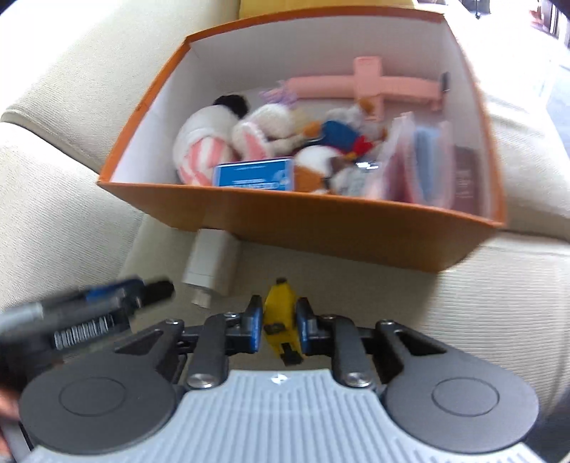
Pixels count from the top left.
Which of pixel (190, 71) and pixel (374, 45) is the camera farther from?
pixel (190, 71)
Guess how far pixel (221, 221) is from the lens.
about 8.9 inches
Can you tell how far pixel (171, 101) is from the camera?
about 10.3 inches
